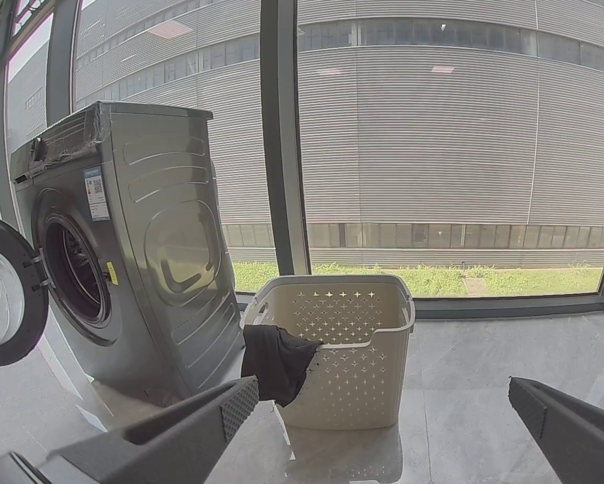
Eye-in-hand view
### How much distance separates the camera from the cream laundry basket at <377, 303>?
73.4 cm

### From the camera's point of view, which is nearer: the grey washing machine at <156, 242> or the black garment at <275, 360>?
the black garment

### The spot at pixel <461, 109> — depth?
76.3 cm

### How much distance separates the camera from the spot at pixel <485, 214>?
85.6 cm

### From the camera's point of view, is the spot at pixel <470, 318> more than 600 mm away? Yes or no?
yes

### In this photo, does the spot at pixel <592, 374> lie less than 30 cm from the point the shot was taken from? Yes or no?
no

